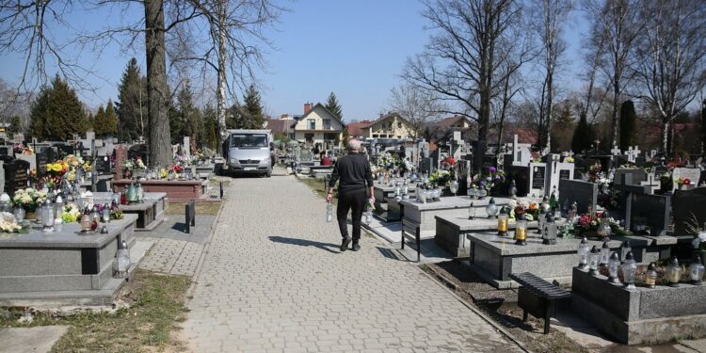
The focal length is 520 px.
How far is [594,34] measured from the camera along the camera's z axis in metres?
37.3

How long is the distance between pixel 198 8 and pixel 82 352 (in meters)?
11.2

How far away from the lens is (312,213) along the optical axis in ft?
46.6

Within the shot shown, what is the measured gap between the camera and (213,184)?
2208 centimetres

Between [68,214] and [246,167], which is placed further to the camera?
[246,167]

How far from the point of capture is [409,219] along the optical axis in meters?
11.5

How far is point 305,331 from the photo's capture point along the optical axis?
5.29 meters

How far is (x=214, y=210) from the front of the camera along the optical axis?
14195mm

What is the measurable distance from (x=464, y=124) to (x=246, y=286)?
2750 inches

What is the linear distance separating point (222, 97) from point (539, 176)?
10550 mm

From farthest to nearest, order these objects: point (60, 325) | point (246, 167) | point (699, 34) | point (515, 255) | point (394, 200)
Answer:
point (699, 34) → point (246, 167) → point (394, 200) → point (515, 255) → point (60, 325)

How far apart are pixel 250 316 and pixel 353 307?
1210 millimetres

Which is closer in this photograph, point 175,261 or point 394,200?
point 175,261

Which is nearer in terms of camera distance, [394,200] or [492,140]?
[394,200]

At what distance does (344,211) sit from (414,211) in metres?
2.78

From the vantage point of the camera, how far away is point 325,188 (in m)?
20.8

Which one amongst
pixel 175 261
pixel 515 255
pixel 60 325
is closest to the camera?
pixel 60 325

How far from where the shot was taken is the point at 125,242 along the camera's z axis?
7285 millimetres

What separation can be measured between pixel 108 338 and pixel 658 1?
37246mm

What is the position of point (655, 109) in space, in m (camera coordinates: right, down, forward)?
(26.42, -5.83, 45.53)

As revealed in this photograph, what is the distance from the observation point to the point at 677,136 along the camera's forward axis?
1690 inches

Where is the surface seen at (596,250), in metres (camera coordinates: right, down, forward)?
(2.83, 0.87, 6.07)

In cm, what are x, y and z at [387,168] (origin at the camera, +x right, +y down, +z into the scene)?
(133, -33, 2019)
